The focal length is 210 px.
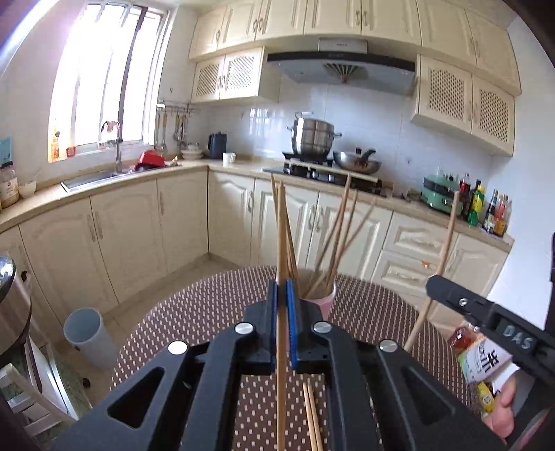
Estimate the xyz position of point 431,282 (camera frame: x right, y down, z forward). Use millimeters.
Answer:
(118, 39, 132)

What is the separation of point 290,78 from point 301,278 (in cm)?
168.1

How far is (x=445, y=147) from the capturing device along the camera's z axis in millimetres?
1117

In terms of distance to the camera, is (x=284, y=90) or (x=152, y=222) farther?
(x=284, y=90)

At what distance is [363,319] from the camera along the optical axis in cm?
35.6

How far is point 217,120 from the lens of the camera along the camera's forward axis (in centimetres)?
189.1

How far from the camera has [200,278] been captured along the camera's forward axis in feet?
4.777

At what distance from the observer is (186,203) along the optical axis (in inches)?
52.16

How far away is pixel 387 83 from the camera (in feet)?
3.371

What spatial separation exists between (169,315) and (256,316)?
0.306m

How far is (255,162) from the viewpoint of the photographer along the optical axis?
170.1 centimetres

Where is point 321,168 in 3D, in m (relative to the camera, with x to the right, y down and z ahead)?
(0.243, -0.375, 1.190)

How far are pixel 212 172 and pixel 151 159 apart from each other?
0.453 m

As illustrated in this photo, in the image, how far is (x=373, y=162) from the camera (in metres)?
1.108

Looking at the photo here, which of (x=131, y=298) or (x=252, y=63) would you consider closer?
(x=131, y=298)

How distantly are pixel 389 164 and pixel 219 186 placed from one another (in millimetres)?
1243

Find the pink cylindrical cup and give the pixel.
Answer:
(321,298)

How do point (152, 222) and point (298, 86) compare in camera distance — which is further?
point (298, 86)
